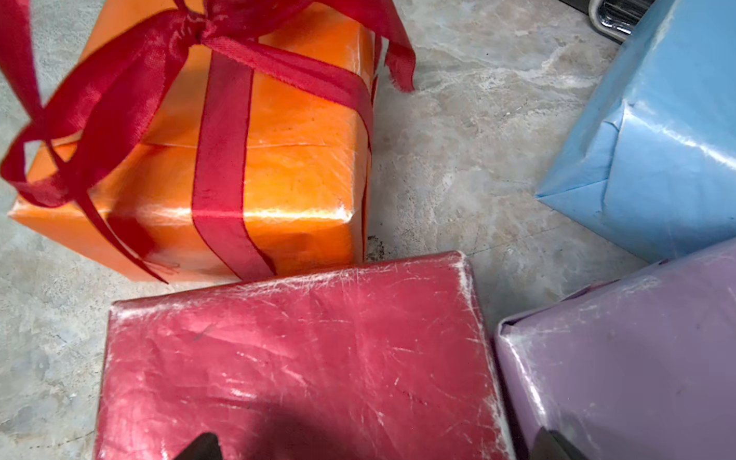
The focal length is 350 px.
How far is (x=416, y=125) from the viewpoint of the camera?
25.4 cm

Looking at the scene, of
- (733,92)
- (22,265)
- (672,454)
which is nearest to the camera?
(672,454)

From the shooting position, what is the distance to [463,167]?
23.9 cm

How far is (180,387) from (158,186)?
7.3cm

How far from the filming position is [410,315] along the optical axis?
0.122 m

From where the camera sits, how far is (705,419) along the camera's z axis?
107 millimetres

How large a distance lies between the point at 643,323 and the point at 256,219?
14.3 cm

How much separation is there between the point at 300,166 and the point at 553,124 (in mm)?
198

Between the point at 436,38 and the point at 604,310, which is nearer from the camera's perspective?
the point at 604,310

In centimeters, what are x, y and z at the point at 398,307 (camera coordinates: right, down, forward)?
(1.1, 2.6, 12.3)

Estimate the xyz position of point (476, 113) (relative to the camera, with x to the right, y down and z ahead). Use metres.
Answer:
(0.078, -0.078, 0.257)

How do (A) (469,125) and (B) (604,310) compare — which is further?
(A) (469,125)

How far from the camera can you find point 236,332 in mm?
119

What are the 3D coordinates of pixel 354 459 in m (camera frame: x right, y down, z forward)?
(-0.004, 0.066, 0.104)

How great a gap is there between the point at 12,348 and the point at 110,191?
0.129 meters

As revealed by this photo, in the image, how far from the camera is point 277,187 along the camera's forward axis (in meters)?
0.138

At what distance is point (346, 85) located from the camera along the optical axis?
156mm

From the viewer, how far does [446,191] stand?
0.232 meters

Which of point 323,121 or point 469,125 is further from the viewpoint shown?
point 469,125

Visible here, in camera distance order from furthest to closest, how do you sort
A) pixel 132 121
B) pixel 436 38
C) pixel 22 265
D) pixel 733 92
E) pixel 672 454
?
pixel 436 38 > pixel 22 265 > pixel 733 92 > pixel 132 121 > pixel 672 454

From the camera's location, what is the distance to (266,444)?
0.346 feet

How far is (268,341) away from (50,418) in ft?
0.497

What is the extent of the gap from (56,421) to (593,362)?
0.248m
